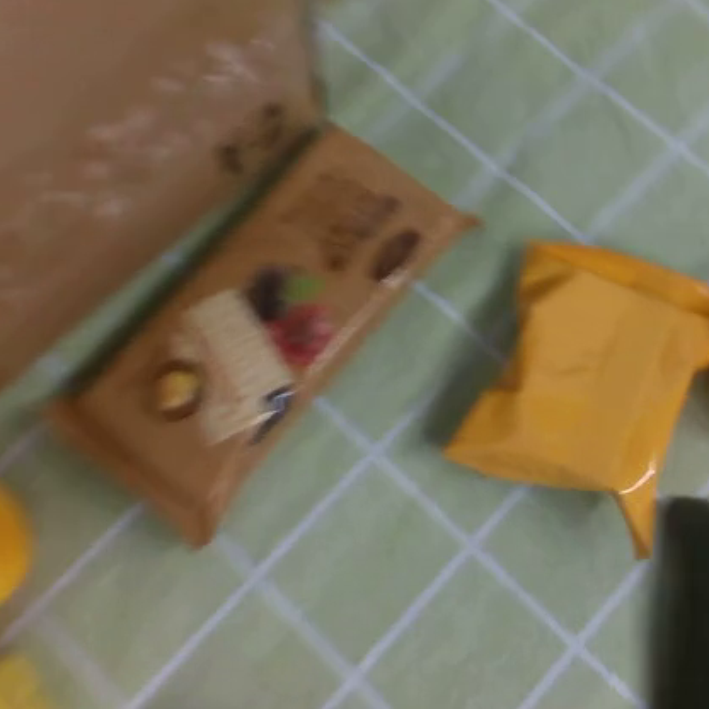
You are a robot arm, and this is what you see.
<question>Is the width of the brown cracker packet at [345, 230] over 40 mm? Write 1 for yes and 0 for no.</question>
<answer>1</answer>
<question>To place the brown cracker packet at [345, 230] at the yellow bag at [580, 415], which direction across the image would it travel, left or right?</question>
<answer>right</answer>
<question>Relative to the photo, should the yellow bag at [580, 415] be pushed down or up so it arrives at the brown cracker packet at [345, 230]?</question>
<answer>up</answer>
